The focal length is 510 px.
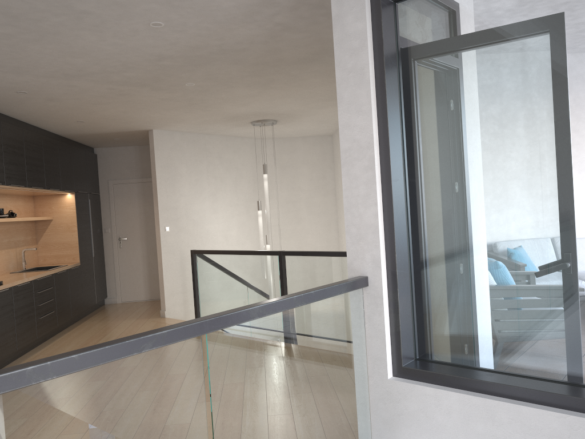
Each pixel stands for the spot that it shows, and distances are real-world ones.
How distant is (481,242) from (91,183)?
7.36 meters

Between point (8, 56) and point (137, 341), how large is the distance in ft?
10.2

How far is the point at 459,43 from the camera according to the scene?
2.31m

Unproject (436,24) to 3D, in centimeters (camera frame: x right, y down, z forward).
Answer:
(68, -92, 238)

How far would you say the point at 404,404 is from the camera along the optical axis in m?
2.42

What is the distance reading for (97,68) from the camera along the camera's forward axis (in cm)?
414

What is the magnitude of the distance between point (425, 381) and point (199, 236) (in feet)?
19.0

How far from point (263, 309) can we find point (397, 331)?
33.0 inches

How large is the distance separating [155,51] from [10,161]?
2.81 m

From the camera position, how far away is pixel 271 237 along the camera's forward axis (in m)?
7.08

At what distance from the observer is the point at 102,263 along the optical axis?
863 cm

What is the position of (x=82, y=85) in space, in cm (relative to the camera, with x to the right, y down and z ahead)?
(-192, -123, 463)

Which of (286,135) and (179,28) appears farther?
(286,135)

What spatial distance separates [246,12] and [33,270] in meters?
5.47

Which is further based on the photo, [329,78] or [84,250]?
[84,250]

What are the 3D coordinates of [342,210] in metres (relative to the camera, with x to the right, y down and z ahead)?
(0.83, -0.15, 8.45)

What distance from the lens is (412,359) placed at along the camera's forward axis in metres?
2.54

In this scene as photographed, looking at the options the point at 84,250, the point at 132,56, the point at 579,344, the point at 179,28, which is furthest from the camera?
the point at 84,250

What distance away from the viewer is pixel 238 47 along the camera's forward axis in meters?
3.83

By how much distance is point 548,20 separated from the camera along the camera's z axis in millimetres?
2067

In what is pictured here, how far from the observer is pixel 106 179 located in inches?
344

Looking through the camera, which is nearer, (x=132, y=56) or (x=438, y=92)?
(x=438, y=92)

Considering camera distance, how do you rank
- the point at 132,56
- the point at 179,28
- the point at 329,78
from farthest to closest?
1. the point at 329,78
2. the point at 132,56
3. the point at 179,28
